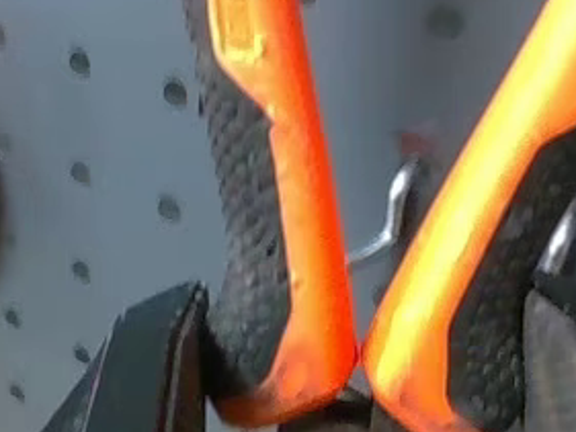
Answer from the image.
Query: camera to the pliers at <517, 150> distance pls
Reply in plain English.
Result: Its depth is about 0.079 m.
Query: What's nearer the camera in this picture, the point at <175, 84> or the point at <290, 265>? Reply in plain English.
Result: Closer: the point at <290, 265>
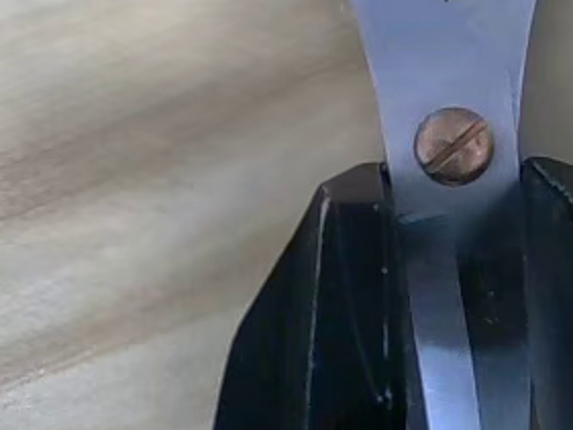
Query: camera to the point at <386, 33> distance pls
Reply in plain English.
Result: Its depth is about 0.095 m.
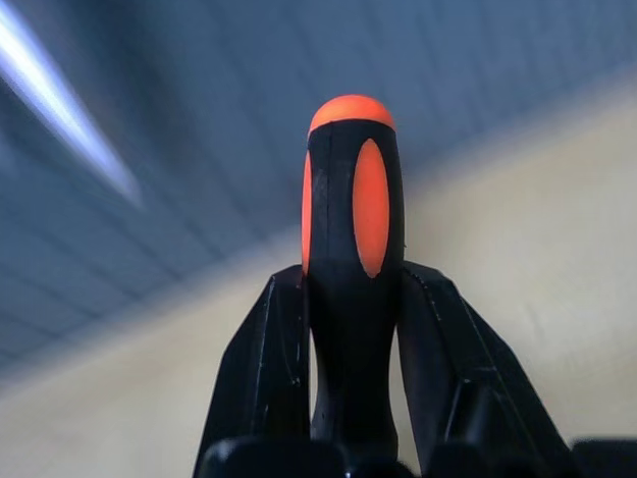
Query: camera to the screwdriver at <352, 271> distance pls
Reply in plain English.
Result: Its depth is about 0.087 m.
